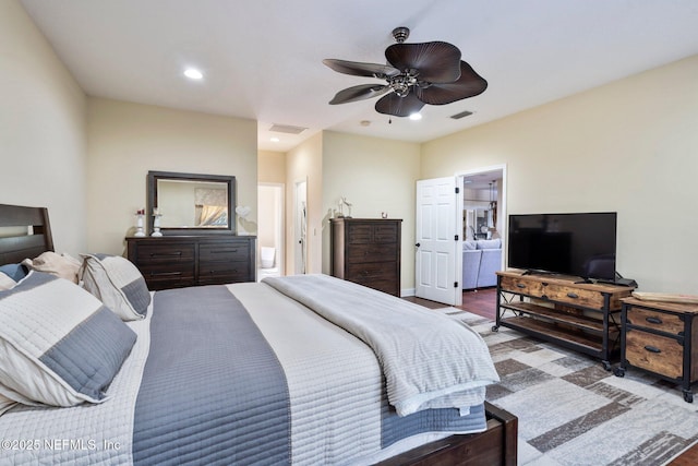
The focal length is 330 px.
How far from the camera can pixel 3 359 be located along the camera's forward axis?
90 cm

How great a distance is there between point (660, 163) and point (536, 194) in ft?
3.99

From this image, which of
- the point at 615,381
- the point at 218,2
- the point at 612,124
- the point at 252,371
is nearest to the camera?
the point at 252,371

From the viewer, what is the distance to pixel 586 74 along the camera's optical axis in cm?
319

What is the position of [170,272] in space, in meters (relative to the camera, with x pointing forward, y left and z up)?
(3.88, 2.08, -0.46)

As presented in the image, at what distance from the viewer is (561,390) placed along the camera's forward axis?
249cm

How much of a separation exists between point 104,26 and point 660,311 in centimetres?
464

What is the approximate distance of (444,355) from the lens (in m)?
1.38

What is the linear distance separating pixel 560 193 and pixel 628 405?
2325 millimetres

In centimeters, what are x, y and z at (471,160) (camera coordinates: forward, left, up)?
(498, -184, 108)

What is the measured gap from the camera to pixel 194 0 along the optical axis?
2166 mm

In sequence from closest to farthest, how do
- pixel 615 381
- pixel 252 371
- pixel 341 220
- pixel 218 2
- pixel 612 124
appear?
pixel 252 371 → pixel 218 2 → pixel 615 381 → pixel 612 124 → pixel 341 220

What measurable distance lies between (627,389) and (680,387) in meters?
0.40

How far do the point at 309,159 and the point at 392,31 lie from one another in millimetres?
3379

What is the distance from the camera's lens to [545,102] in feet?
12.8

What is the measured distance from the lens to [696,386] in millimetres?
2424

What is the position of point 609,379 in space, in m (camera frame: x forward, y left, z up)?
(2.68, -2.10, -1.18)

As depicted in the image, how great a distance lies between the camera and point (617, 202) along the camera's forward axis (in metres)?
3.33

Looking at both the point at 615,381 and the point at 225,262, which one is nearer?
the point at 615,381

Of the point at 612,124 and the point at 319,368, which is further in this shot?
the point at 612,124

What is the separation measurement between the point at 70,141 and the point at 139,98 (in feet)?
3.23

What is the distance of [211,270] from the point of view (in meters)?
4.07

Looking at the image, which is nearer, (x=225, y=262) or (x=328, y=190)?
(x=225, y=262)
